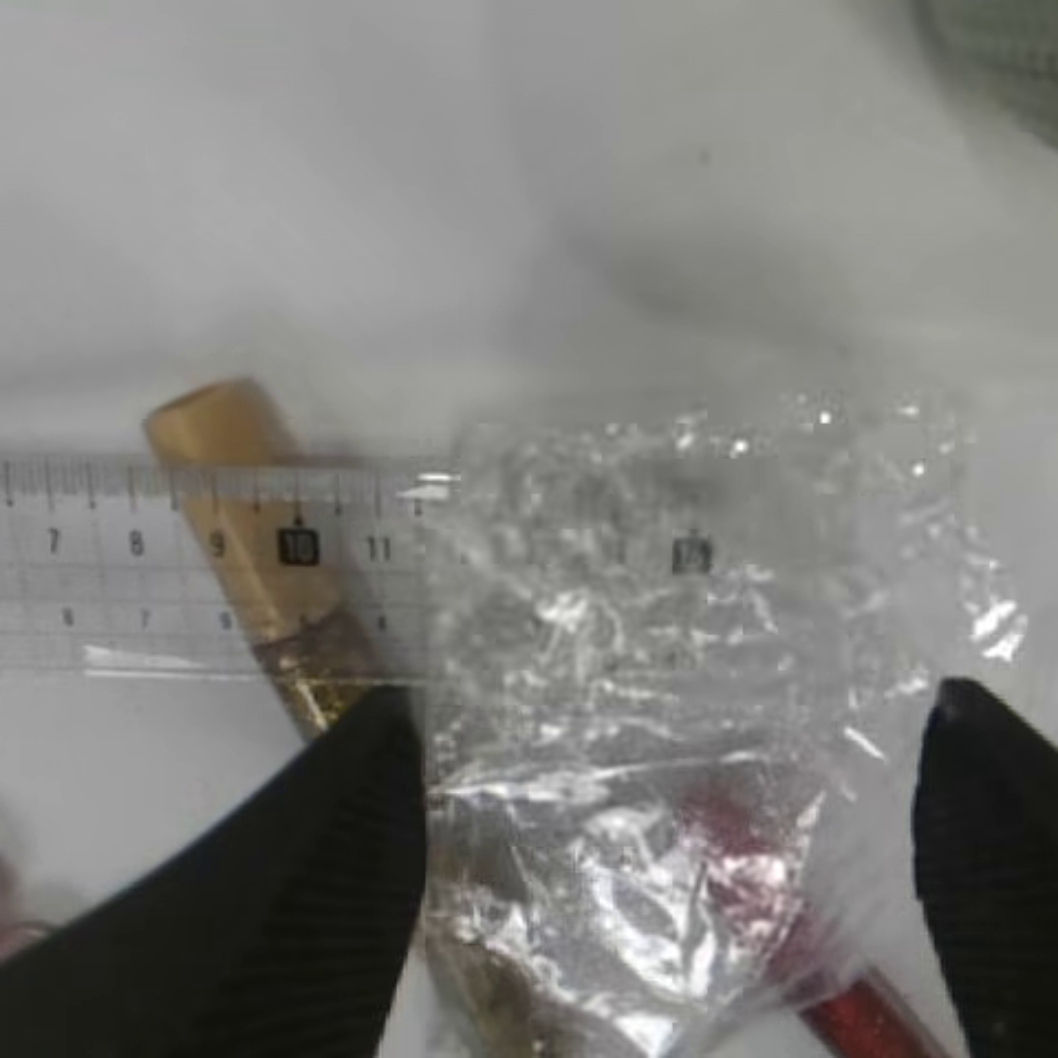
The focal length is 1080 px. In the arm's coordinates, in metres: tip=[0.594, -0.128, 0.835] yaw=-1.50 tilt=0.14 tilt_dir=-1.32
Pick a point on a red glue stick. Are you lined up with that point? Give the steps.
Red glue stick: pixel (849, 1019)
Spot straight below the gripper: (638, 610)
Error right in the picture ≈ 0.035 m
Error up in the picture ≈ -0.083 m
Picture right, in the arm's axes = (cos(yaw), sin(yaw)) = (cos(-1.50), sin(-1.50)) = (0.071, -0.997)
Picture up, in the arm's axes = (-sin(yaw), cos(yaw)) = (0.997, 0.071)
Move = error right × picture right + error up × picture up = 0.035 × (0.071, -0.997) + (-0.083) × (0.997, 0.071) = (-0.080, -0.041) m
New position = tip + move = (0.594, -0.128) + (-0.080, -0.041) = (0.514, -0.169) m
Distance to move = √((-0.080)² + (-0.041)²) = 0.090 m
Lined up (within 0.02 m)? 0.090 ≥ 0.02, so no
